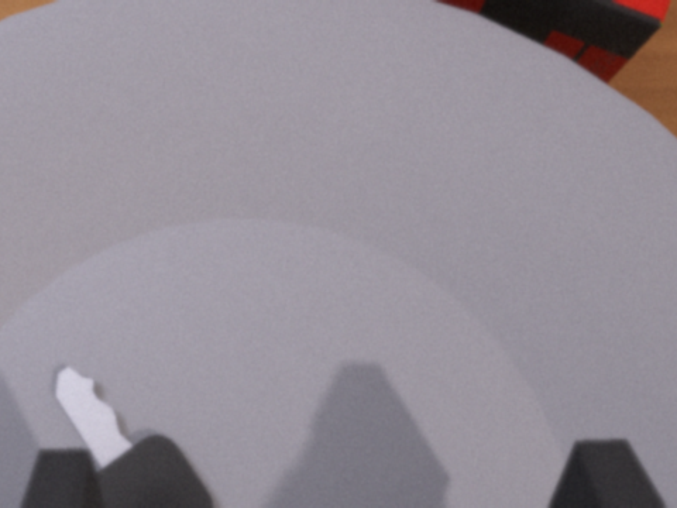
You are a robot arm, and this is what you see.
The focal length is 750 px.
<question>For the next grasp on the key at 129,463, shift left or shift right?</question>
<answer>left</answer>
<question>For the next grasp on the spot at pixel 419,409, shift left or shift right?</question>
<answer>right</answer>
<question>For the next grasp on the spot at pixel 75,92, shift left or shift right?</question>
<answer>left</answer>
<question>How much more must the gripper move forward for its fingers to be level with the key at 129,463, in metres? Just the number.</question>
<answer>0.019</answer>
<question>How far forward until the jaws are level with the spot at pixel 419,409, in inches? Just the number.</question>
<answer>1.1</answer>
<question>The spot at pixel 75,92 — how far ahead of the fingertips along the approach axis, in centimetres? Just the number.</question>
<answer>7.0</answer>
